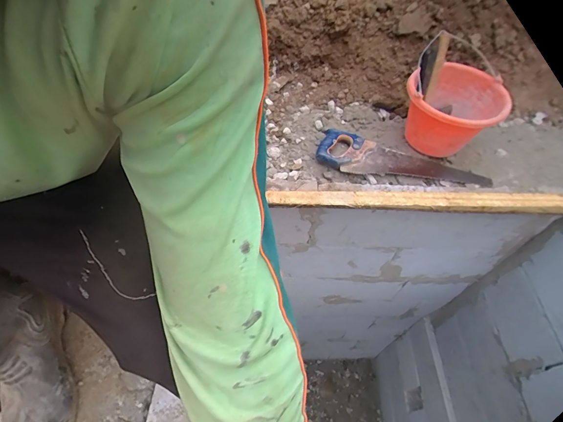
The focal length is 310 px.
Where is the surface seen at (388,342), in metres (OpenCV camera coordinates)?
(0.598, 0.732, 1.723)

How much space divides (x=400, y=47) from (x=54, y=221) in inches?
39.79

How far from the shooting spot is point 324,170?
0.81 meters

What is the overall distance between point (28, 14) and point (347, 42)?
3.134ft

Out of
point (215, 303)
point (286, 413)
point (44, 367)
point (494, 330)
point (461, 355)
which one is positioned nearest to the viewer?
point (215, 303)

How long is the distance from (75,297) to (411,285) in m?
1.07

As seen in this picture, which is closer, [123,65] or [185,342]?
[123,65]

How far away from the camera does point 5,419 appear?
0.46 meters

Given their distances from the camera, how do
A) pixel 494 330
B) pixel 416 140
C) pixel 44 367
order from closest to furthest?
1. pixel 44 367
2. pixel 416 140
3. pixel 494 330

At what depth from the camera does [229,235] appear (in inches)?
8.07

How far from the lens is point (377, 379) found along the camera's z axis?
1.87 m

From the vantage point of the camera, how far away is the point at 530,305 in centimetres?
86.8

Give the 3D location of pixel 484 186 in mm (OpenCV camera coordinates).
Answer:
(540, -64, 823)

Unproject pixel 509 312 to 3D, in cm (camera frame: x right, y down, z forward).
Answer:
(69.4, 30.8, 93.8)

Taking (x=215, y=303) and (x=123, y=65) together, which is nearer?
(x=123, y=65)

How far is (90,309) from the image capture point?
12.25 inches

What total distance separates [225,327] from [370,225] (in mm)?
672

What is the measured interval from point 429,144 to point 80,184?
0.77 metres

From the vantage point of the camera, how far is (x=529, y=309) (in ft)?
2.86

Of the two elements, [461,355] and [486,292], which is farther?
[461,355]

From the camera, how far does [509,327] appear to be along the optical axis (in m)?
0.94

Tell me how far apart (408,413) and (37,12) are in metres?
1.87

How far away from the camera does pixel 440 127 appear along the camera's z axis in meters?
0.74
